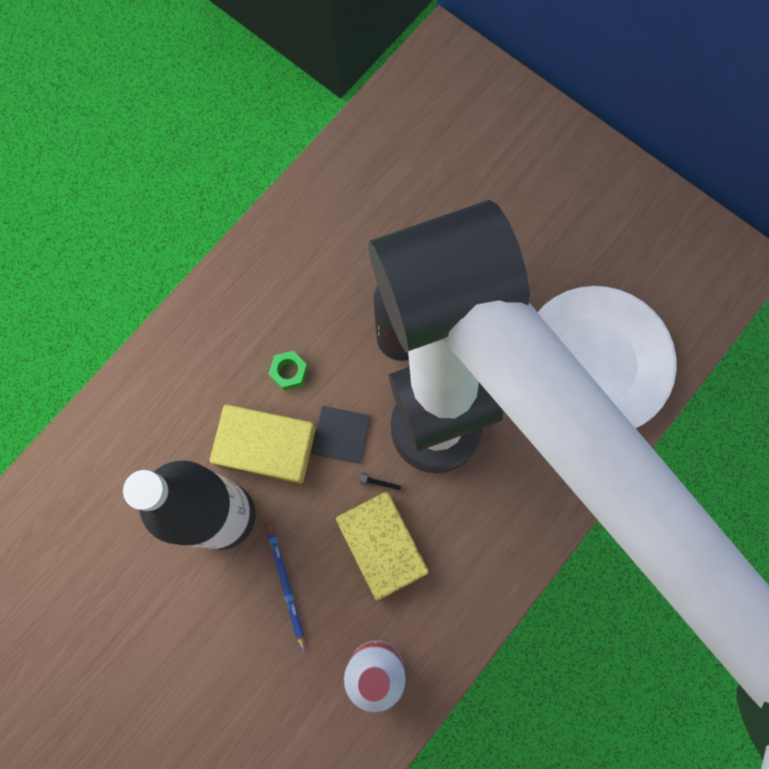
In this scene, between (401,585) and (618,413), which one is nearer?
(618,413)

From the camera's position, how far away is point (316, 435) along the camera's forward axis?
94.0cm

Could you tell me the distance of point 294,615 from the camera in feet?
2.928

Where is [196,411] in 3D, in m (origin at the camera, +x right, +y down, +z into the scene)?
(-0.219, 0.031, 0.953)

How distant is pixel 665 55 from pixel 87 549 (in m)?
0.834

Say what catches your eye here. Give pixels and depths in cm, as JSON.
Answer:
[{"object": "tile", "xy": [341, 434], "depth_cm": 94.0}, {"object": "sponge", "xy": [381, 545], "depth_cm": 88.2}]

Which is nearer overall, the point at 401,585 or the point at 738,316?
the point at 401,585

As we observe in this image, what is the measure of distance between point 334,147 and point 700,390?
1.001 meters

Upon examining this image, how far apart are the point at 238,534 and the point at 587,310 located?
0.474m

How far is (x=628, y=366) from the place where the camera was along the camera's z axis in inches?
37.63

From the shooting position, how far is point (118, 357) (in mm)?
969

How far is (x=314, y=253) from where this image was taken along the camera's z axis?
995 mm

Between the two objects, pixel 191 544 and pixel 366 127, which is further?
pixel 366 127

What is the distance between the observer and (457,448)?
905mm

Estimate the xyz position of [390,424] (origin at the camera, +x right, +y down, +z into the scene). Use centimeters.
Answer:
(0.7, 4.6, 94.8)

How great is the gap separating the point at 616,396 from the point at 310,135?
43.62 inches

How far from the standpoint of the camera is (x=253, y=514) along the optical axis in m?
0.911

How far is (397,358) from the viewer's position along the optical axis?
37.65 inches
